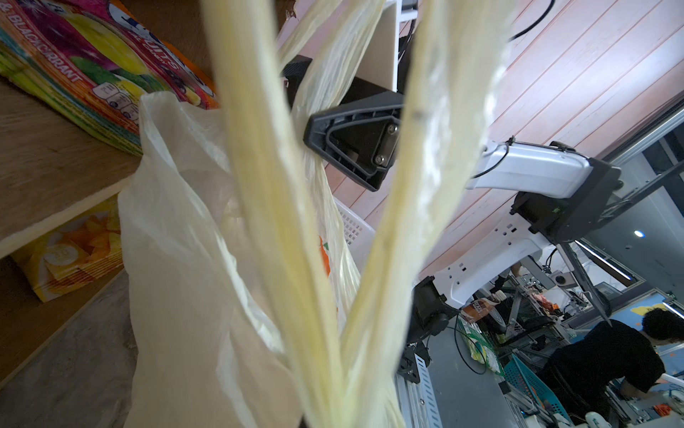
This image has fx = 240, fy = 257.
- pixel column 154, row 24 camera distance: 0.25 m
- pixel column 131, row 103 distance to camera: 0.16 m
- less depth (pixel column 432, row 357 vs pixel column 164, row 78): pixel column 164, row 78
